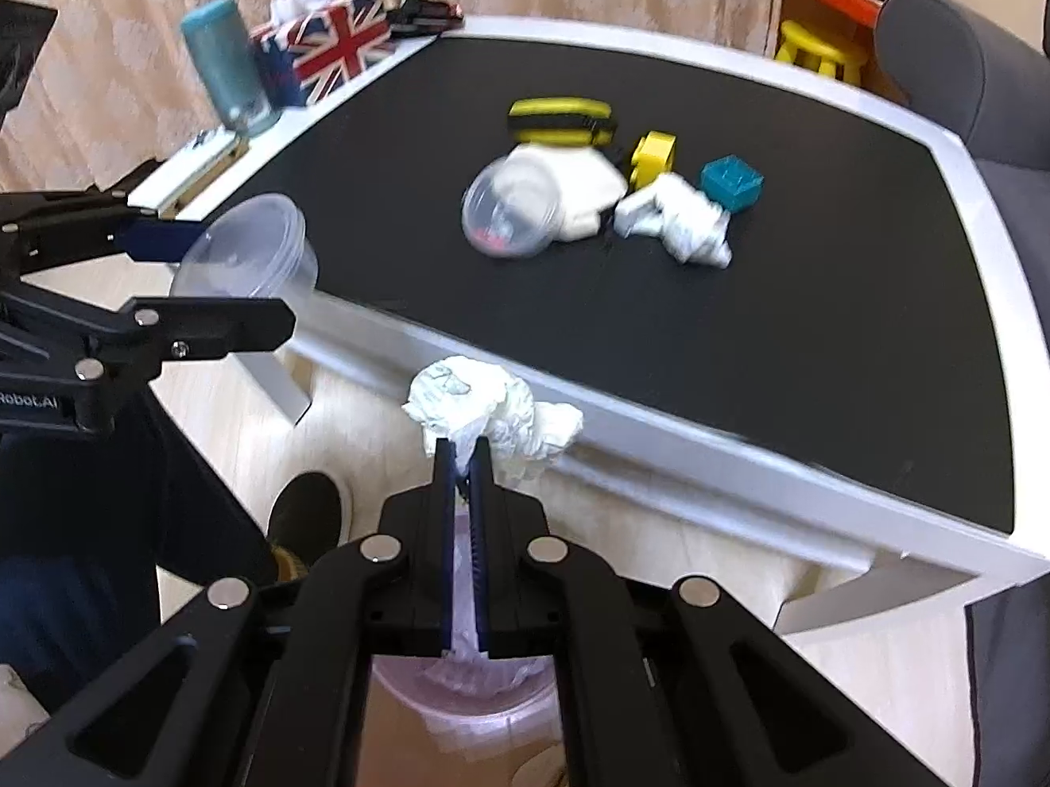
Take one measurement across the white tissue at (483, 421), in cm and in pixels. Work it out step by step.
Actual size: about 4.8 cm
Edge pixels: (412, 382), (551, 458)
Apparent size = sqrt((551 - 412)^2 + (458 - 382)^2) = 158 px
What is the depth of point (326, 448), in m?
0.746
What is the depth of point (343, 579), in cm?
7.0
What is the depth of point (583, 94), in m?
0.415
